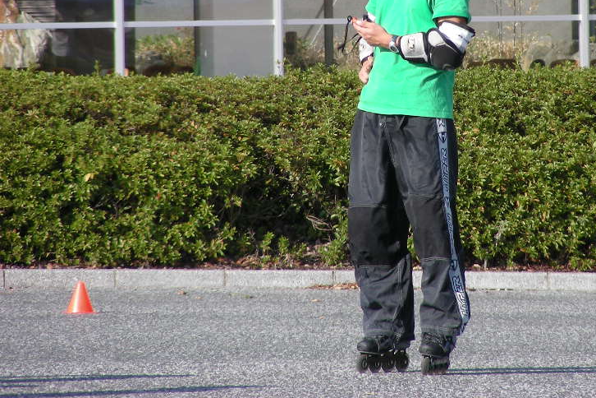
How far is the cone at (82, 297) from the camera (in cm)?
4060.0
